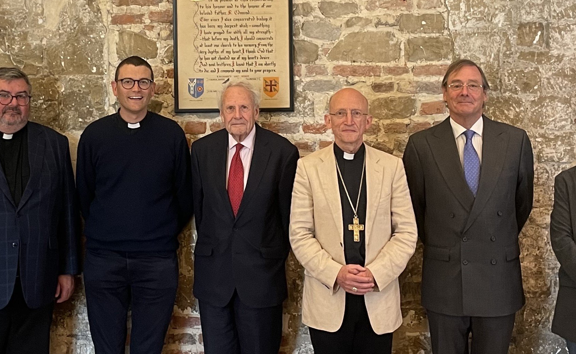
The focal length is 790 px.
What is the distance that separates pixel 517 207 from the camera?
12.4 feet

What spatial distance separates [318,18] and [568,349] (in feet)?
6.48

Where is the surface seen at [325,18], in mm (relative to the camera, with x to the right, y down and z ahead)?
(190, -820, 4114)

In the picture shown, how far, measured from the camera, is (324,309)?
351 centimetres

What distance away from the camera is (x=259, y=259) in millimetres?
3621

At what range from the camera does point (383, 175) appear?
11.7ft

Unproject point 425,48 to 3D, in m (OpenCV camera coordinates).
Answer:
(0.70, -0.66, 4.14)

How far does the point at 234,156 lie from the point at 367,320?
959 millimetres

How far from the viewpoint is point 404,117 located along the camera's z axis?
414cm

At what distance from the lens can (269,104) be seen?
4.08 m

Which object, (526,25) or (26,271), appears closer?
(26,271)

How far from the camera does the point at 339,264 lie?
3.47m

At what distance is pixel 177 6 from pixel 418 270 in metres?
1.84

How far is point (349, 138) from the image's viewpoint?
3.54 meters

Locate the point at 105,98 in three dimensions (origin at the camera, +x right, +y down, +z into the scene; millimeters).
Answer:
(-958, -411, 4070)

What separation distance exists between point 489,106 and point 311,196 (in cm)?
121

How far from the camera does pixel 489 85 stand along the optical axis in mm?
4194

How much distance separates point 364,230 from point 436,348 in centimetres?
69

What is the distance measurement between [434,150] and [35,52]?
2092 mm
